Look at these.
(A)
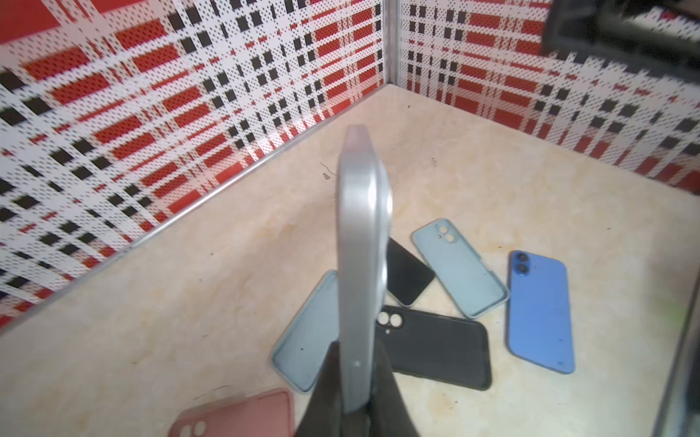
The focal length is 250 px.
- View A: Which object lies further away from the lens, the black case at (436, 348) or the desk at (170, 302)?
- the desk
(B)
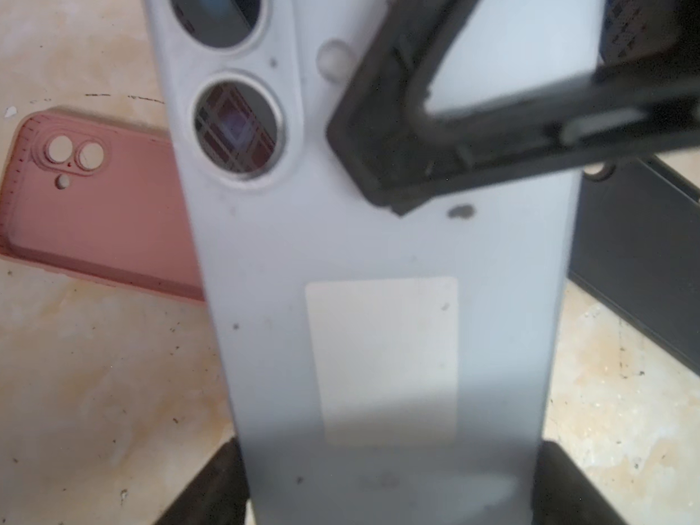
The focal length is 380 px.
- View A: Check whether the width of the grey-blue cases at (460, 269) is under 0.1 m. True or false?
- true
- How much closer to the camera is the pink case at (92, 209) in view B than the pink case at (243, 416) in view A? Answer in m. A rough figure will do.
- 0.10 m
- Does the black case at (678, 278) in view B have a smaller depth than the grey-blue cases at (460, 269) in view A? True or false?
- true
